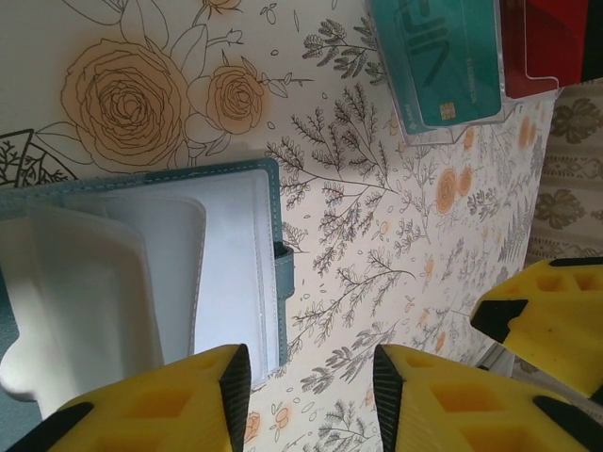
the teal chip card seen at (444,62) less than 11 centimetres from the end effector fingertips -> No
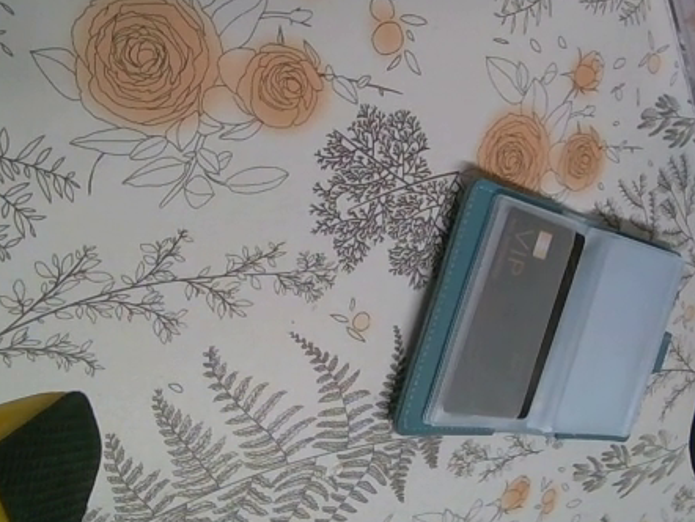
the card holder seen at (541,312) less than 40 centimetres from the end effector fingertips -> Yes
